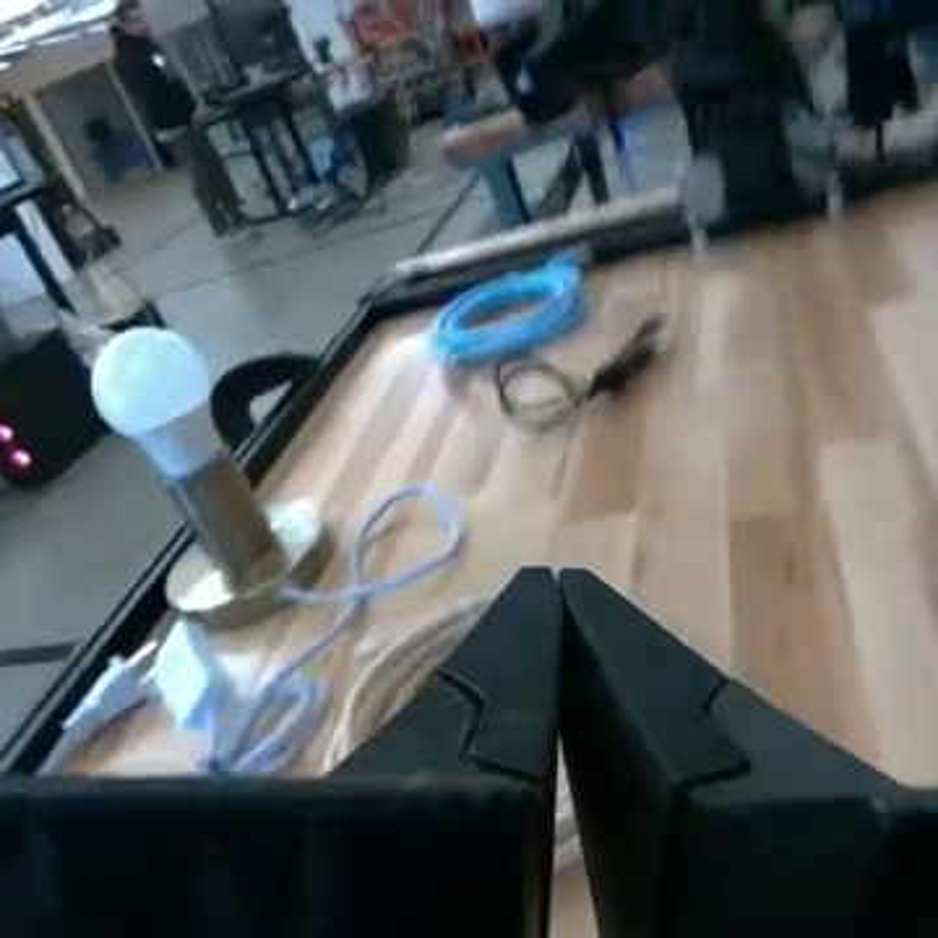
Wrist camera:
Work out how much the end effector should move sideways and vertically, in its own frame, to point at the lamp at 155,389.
left 17.7 cm / down 4.8 cm
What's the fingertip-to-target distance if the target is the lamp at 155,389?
36.4 cm
